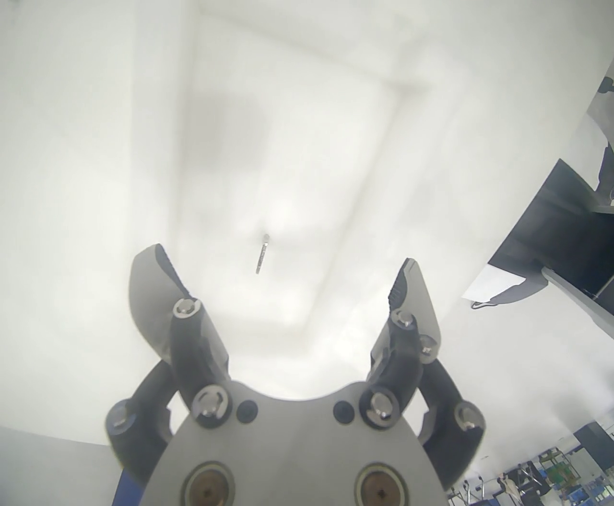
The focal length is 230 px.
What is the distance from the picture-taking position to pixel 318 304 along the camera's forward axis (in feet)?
0.782

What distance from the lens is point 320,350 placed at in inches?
10.95

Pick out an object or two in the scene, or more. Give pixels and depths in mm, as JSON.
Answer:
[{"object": "shallow white rectangular tray", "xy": [298, 168], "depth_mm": 166}, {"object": "small silvery metal key", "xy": [262, 254], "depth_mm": 196}]

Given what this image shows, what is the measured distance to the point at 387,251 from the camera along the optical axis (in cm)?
21.7

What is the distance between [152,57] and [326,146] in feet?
0.392

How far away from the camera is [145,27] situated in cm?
11.9

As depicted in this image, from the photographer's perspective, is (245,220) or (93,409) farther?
(93,409)

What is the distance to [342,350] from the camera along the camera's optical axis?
11.14 inches

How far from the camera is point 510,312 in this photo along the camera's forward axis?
54.43 inches

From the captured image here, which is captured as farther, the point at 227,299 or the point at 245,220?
the point at 227,299

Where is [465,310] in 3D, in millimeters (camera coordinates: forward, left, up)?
(1328, -991, -345)

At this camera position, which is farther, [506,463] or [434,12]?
[506,463]

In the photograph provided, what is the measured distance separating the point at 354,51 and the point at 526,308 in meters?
1.956

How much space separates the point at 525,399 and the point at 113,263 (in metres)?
3.370

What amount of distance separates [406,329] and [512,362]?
243.5 centimetres

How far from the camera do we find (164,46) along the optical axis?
0.125 metres

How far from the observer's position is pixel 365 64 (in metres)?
0.142

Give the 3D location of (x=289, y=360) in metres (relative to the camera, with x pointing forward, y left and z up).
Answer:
(0.280, 0.011, -0.132)
